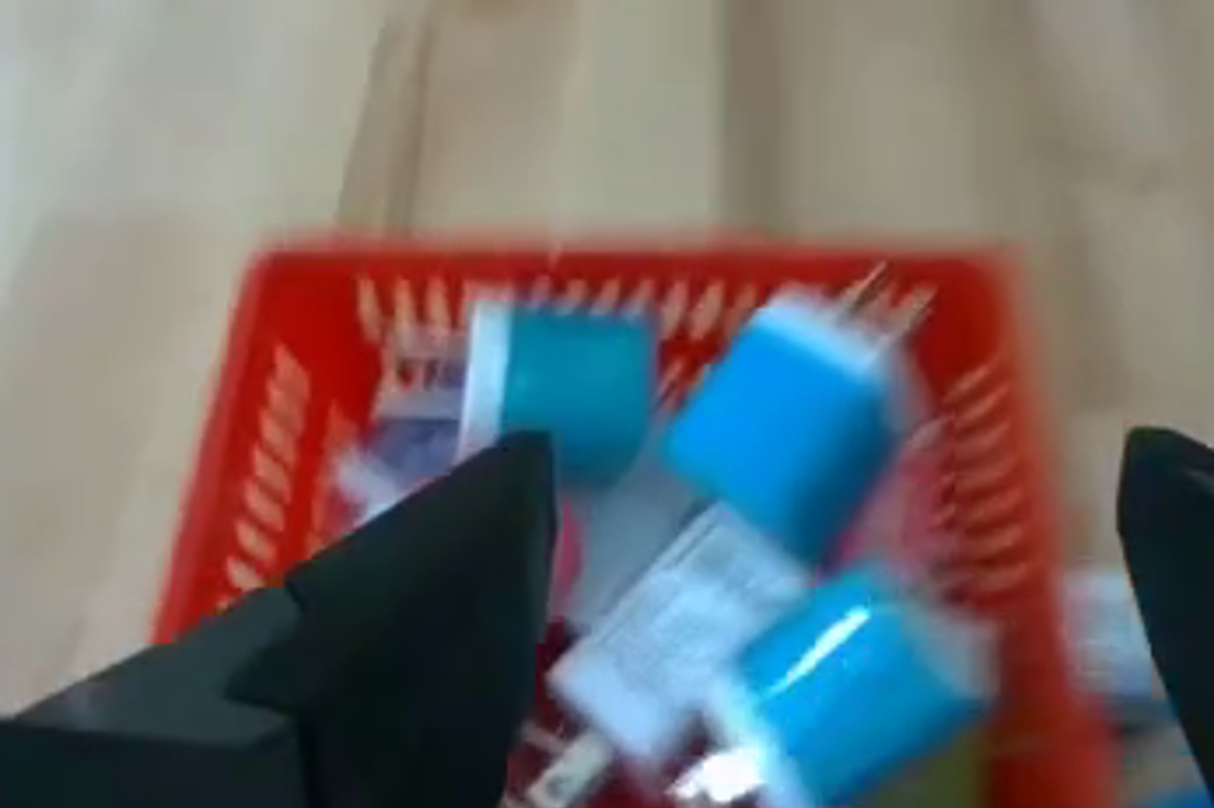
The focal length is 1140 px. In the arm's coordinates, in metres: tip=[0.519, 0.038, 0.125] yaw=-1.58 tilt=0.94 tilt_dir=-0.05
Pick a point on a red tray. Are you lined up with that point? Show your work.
Red tray: pixel (316, 424)
Going straight down, the gripper lands at: (784, 681)
Error right in the image ≈ -0.090 m
Error up in the image ≈ 0.055 m
Image right, in the arm's axes = (cos(yaw), sin(yaw)) = (cos(-1.58), sin(-1.58)) = (-0.009, -1.000)
Image up, in the arm's axes = (-sin(yaw), cos(yaw)) = (1.000, -0.009)
Move = error right × image right + error up × image up = -0.090 × (-0.009, -1.000) + 0.055 × (1.000, -0.009) = (0.056, 0.090) m
New position = tip + move = (0.519, 0.038) + (0.056, 0.090) = (0.575, 0.128) m
Distance to move = √(0.056² + 0.090²) = 0.106 m
Lined up (within 0.02 m)? 0.106 ≥ 0.02, so no
